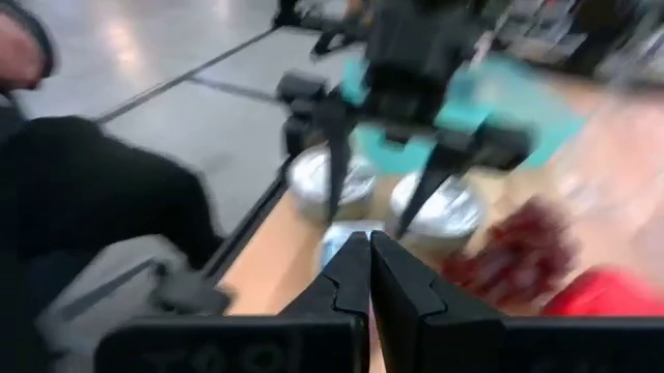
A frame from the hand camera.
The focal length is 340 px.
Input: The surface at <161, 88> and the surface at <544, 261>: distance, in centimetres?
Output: 237.0 cm
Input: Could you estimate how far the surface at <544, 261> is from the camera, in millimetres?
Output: 246 mm
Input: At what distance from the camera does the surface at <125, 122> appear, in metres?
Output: 1.828 m
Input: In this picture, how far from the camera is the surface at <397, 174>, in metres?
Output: 0.391 m
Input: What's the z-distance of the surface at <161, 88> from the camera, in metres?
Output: 2.136 m
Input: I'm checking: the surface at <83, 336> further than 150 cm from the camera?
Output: No
